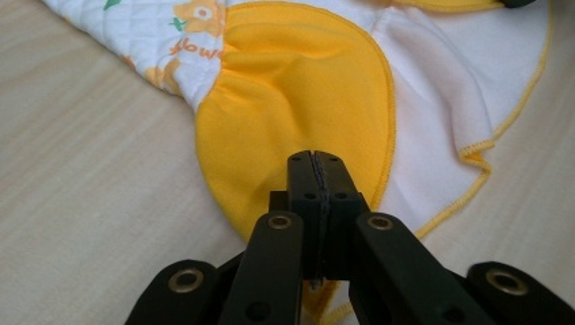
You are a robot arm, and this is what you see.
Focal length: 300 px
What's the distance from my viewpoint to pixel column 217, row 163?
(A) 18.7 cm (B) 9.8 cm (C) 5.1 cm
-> (B)
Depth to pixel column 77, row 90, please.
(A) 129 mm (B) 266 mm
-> (A)
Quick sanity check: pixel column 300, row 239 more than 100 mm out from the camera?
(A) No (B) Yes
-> (A)
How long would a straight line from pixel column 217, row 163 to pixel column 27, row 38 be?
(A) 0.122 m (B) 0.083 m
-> (A)
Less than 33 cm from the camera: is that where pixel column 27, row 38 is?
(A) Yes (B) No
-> (A)
